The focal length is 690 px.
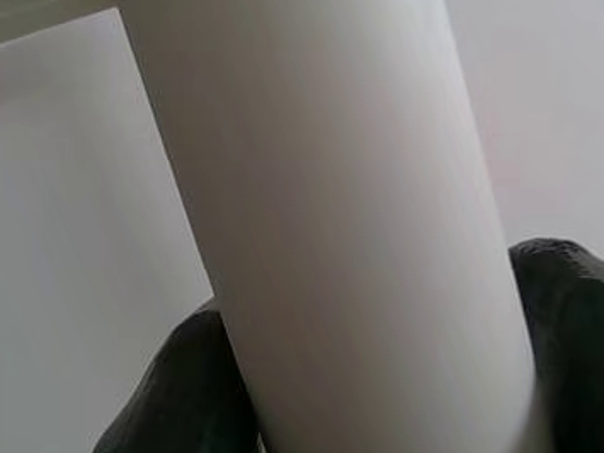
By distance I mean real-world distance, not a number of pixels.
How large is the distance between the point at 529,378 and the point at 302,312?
0.023m

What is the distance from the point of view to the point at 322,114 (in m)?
0.060

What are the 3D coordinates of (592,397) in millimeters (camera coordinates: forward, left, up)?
(61, -26, -15)

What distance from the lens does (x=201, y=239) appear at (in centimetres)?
6.7

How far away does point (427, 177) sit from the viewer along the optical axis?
0.063m

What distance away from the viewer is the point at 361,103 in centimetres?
6.1

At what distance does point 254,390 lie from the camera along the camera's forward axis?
0.070 m

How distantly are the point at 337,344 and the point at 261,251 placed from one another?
0.011 metres

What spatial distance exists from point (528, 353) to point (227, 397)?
0.096ft

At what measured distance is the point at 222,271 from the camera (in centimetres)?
6.7

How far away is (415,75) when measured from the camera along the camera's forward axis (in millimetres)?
62

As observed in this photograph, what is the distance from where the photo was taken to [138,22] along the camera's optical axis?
6.4cm

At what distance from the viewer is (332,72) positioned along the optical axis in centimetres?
6.0

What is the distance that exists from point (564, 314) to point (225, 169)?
0.035m

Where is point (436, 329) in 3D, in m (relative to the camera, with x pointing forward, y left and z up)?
(0.062, -0.012, -0.009)

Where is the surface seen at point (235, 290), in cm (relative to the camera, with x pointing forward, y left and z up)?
(6.6, 0.6, -0.6)
